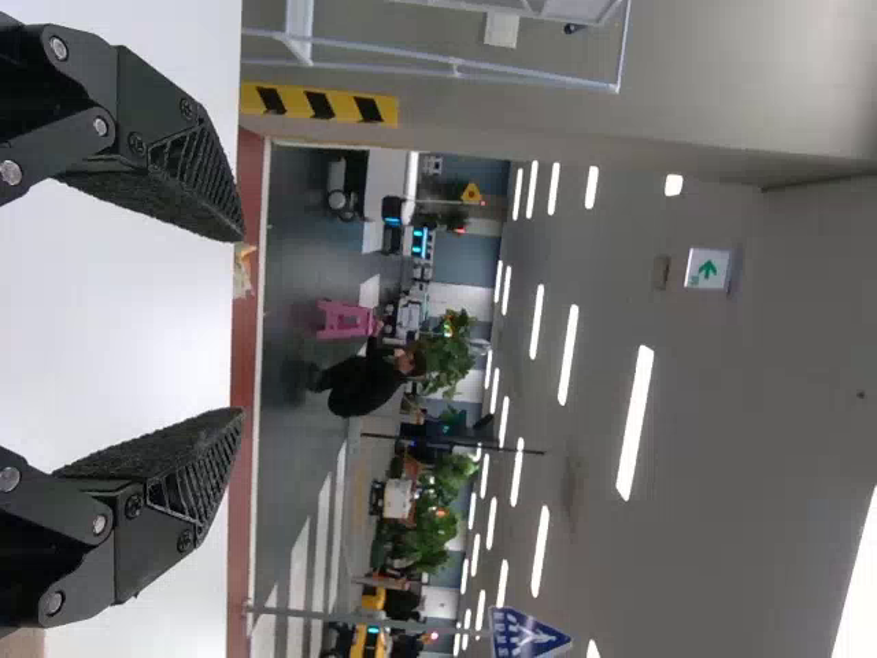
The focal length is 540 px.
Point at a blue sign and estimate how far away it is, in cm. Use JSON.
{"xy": [522, 636], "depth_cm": 327.6}
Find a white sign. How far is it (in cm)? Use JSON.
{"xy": [707, 273], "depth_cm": 306.3}
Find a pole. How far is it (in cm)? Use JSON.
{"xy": [361, 620], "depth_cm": 340.6}
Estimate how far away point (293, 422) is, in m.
4.205
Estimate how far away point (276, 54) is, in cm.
200.1
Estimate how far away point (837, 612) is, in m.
2.122
